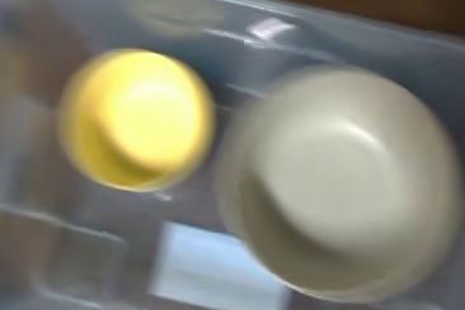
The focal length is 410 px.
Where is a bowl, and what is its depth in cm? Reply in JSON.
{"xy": [341, 187], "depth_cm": 36.4}
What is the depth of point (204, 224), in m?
0.40
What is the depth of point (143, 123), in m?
0.38
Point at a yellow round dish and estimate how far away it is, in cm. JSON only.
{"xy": [135, 123], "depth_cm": 37.9}
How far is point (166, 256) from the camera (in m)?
0.40
